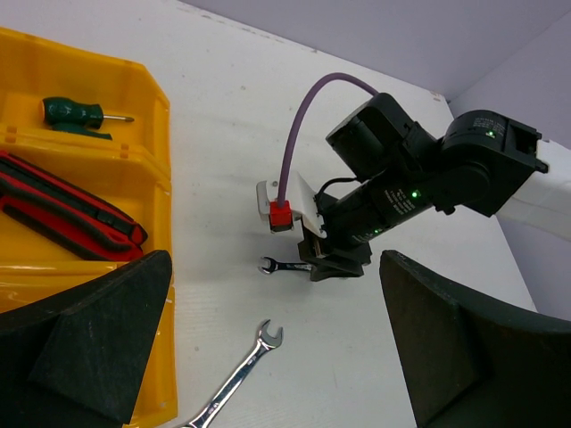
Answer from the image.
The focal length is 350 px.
(1) What's the depth of the surface at (37, 289) in this frame? Give it in meters. Tell me briefly.
Solution: Estimated at 0.257 m.
(2) In terms of distance from the camera, by what margin does the surface at (193, 86) exceed the surface at (131, 268)? Give it in meters. Tell me briefly.
Solution: About 0.392 m further away.
(3) Could you estimate how much farther the surface at (147, 147) is from the camera than the surface at (76, 157)? Give it in meters. Tell me briefly.
Solution: Just about 0.093 m.
(4) Can you tell how far the surface at (454, 257) is from the camera? Give it in meters. Tell me briefly.
Solution: Roughly 0.668 m from the viewpoint.
(5) What's the camera's distance to the surface at (479, 201)? Give it in meters. Answer in a sentence.
Solution: That's 0.284 m.
(6) distance the surface at (37, 289) and the surface at (454, 257)
Give it in meters. Tell me briefly.
Solution: roughly 0.654 m
